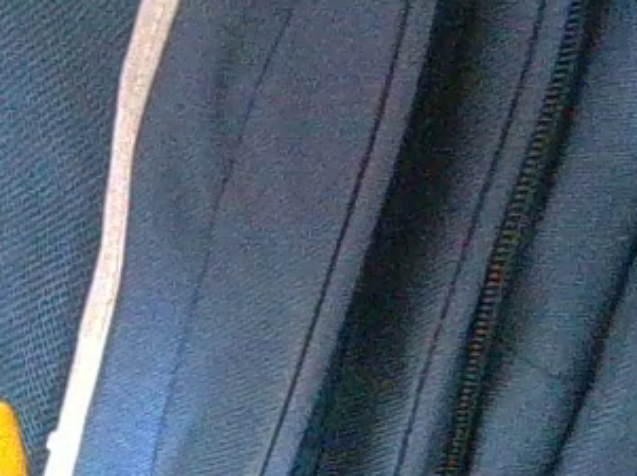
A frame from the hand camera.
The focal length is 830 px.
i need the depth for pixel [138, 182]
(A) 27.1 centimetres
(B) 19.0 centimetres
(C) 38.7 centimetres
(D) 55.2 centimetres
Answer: (B) 19.0 centimetres
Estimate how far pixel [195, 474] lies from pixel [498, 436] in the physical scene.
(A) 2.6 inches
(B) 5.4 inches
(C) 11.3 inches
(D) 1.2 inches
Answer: (A) 2.6 inches
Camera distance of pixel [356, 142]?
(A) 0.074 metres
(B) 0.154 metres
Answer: (B) 0.154 metres
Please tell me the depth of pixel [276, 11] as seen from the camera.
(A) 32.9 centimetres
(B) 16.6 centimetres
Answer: (B) 16.6 centimetres
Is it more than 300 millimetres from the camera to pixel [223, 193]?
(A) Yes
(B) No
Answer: (B) No
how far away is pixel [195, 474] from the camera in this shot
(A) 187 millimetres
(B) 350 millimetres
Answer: (A) 187 millimetres
